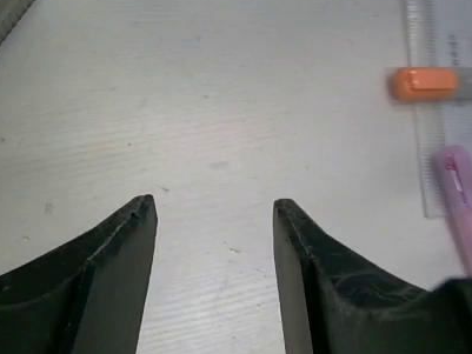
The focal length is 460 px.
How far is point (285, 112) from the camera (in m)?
0.310
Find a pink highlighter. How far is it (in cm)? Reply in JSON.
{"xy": [453, 164], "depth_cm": 32.6}
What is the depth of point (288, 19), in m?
0.322
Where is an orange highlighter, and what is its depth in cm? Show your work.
Location: (411, 84)
Edge pixels: (456, 67), (456, 99)
Size in pixels = 99 - 67 = 32 px
Actual size ≈ 2.4 cm
Distance = focal length × actual size / size in pixels = 460 × 2.4 / 32 = 34.5 cm
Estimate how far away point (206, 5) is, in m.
0.303
